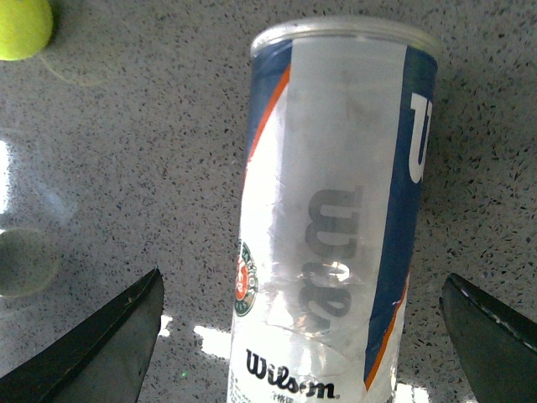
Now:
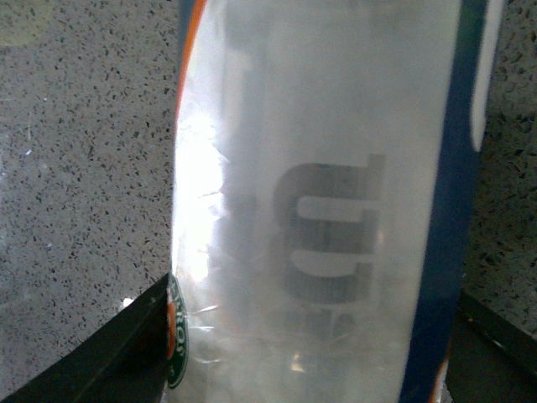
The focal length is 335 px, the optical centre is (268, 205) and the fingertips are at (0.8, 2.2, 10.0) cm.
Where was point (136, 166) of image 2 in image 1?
[200, 184]
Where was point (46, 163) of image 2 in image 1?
[127, 180]
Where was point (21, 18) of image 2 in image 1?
[114, 73]
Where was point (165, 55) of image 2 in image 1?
[226, 106]
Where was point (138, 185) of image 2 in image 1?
[201, 198]
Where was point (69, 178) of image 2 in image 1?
[145, 192]
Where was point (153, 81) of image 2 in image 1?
[215, 123]
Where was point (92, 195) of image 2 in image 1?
[163, 205]
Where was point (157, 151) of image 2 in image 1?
[217, 174]
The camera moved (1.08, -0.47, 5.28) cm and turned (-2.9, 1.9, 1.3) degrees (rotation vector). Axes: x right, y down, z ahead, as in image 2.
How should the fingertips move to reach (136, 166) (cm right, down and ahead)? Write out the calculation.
Same point in image 1: (200, 184)
Lens distortion: small
Without the rotation = (200, 184) rotated by (2.9, -1.9, -1.3) degrees = (187, 168)
Disparity in x = 187 − 136 = 51 px
Pixels from centre = 187 − 268 = -81 px
Depth = (focal length × move right − pixels from centre × move ahead) / disparity = (335 × 1.08 − (-81) × 5.28) / 51 = (361.8 − (-427.68)) / 51 = 789.48 / 51 = 15.5 cm
Right of the camera = (x − centre x) × depth / focal length = (136 − 268) × 15.5 / 335 = -6.1 cm
Down from the camera = (y − centre y) × depth / focal length = (166 − 205) × 15.5 / 335 = -1.8 cm
Offset = (right, down, depth) − fingertips = (-6.1, -1.8, 15.5) − (0.8, 2.2, 10.0) = (-6.9, -4.0, 5.5) cm
Would closing now pinch that exact spot? no
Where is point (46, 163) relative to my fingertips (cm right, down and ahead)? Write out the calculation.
Same point in image 1: (127, 180)
Lens distortion: small
Without the rotation = (127, 180) rotated by (2.9, -1.9, -1.3) degrees = (112, 166)
Disparity in x = 112 − 46 = 66 px
Pixels from centre = 112 − 268 = -156 px
Depth = (focal length × move right − pixels from centre × move ahead) / disparity = (335 × 1.08 − (-156) × 5.28) / 66 = (361.8 − (-823.68)) / 66 = 1185.48 / 66 = 18.0 cm
Right of the camera ≈ -12.1 cm
Down from the camera ≈ -2.3 cm
Offset = (right, down, depth) − fingertips = (-12.1, -2.3, 18.0) − (0.8, 2.2, 10.0) = (-12.9, -4.5, 8.0) cm
Would closing now pinch that exact spot? no
